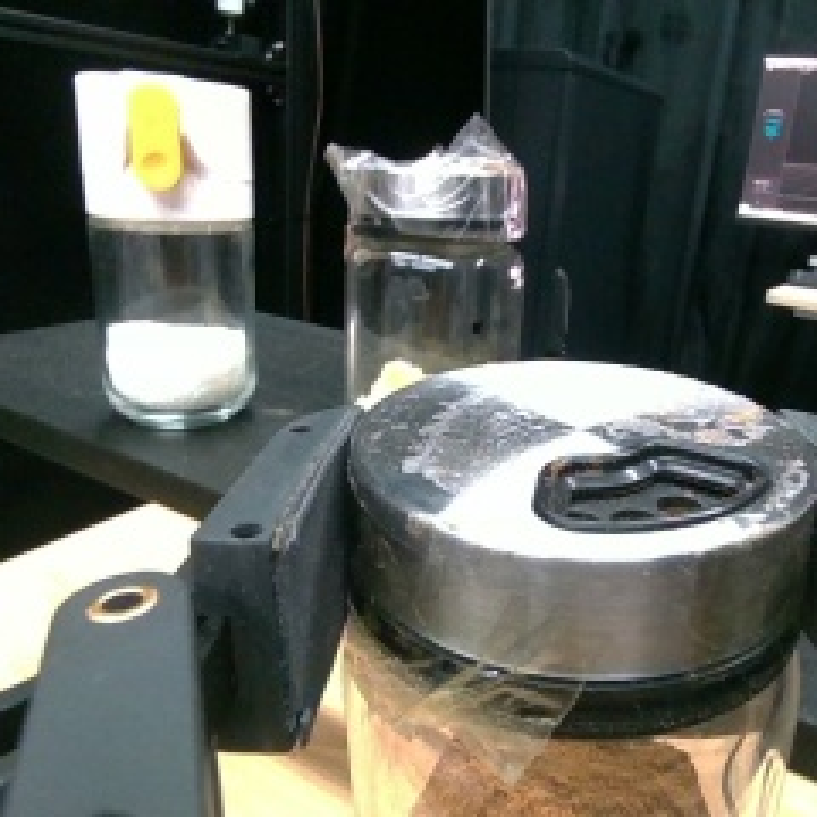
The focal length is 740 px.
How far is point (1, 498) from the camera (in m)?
1.220
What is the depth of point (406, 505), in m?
0.073
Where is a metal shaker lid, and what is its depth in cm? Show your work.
Position in the image: (583, 495)
Edge pixels: (358, 499), (805, 543)
Size in pixels = √((805 - 358)² + (543 - 499)²) = 449 px
Physical size ≈ 4.6 cm
Depth = focal length · physical size / size in pixels = 740 · 4.6 / 449 = 7.6 cm
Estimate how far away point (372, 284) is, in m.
0.231
